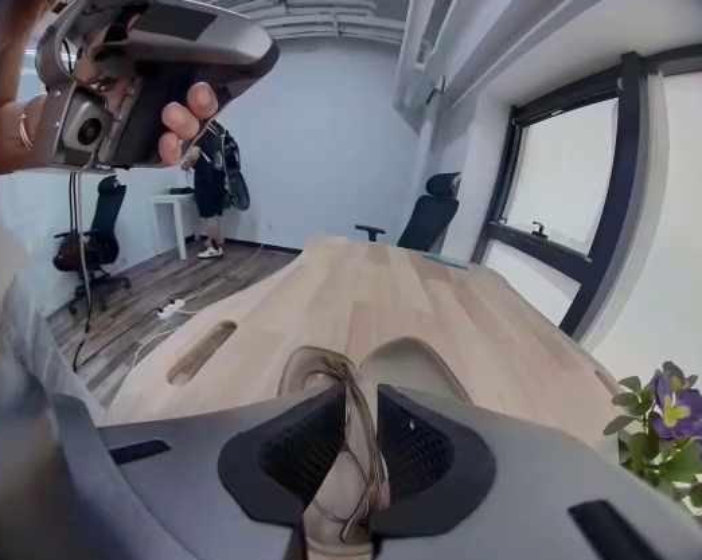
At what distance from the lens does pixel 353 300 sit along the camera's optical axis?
36.6cm

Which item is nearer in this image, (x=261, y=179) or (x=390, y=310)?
(x=390, y=310)

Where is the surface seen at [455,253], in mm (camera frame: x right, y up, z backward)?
(763, 202, -1393)

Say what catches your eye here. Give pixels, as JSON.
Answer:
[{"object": "open beige case", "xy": [414, 359]}, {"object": "thin dark-rimmed glasses", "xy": [362, 419]}]

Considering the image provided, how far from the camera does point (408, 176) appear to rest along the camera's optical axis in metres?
2.197

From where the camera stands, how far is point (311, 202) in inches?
96.57

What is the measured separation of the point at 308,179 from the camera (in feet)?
7.704

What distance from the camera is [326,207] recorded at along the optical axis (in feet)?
8.054

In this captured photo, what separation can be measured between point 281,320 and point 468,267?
698 mm

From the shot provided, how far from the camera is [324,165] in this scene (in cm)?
226.6

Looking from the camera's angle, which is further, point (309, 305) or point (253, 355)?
point (309, 305)

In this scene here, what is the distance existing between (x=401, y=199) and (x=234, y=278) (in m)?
2.041

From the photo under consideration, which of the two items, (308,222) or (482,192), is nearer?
(482,192)

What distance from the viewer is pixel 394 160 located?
2.146 metres

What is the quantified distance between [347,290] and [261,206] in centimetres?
264.6

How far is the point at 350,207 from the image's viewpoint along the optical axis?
7.946 ft

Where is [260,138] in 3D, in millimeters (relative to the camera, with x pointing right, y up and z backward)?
(-1153, 1806, -2194)

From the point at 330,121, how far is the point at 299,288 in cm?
251.9
